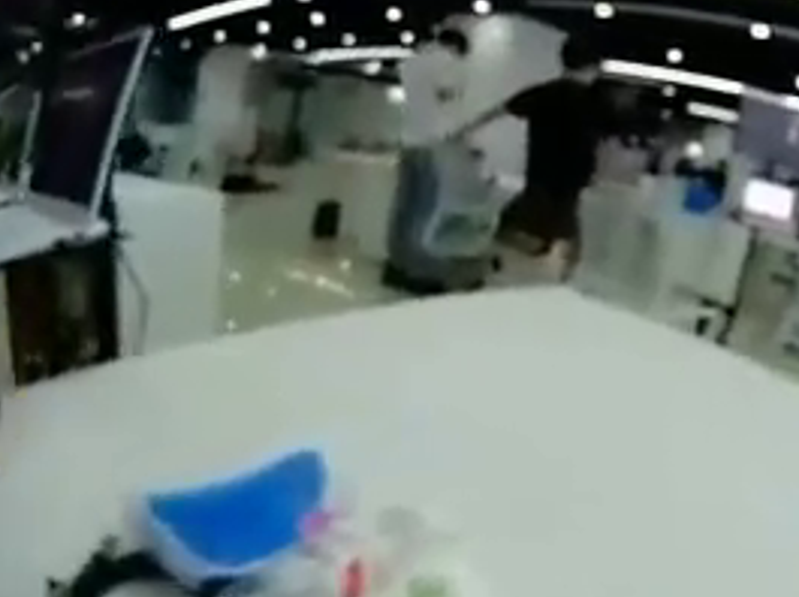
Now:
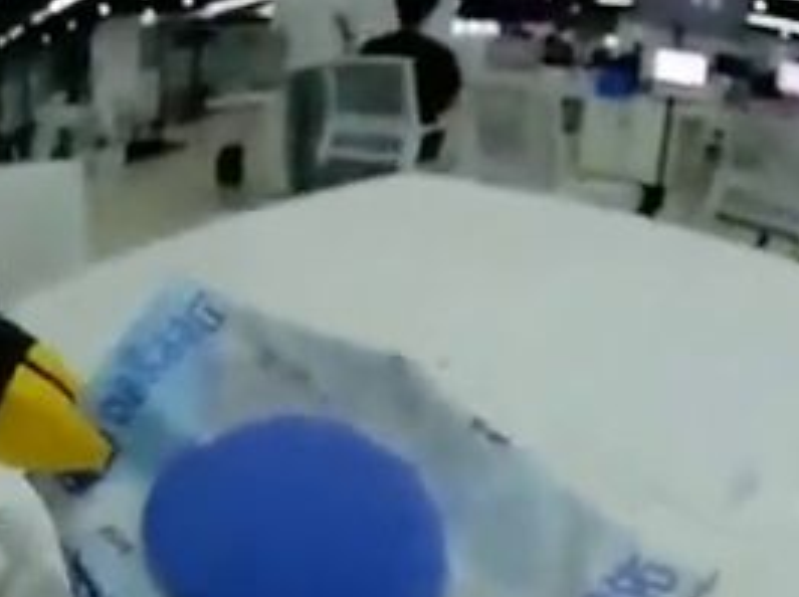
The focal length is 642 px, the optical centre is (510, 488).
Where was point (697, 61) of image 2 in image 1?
[785, 195]
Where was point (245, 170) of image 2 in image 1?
[340, 227]
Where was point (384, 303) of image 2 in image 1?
[588, 412]
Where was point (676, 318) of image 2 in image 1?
[784, 454]
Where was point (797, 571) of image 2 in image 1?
out of view
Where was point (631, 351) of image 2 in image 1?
[759, 476]
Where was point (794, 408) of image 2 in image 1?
out of view
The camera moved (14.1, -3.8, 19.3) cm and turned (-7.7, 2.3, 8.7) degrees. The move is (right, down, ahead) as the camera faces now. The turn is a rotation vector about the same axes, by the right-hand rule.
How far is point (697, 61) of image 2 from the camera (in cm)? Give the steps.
Match in image 1: (785, 195)
Lens distortion: too large to triangulate
Depth by eye ≈ 255.3 cm
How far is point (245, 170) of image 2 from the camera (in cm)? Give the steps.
Match in image 1: (340, 227)
Lens distortion: too large to triangulate
Depth by eye ≈ 403.8 cm
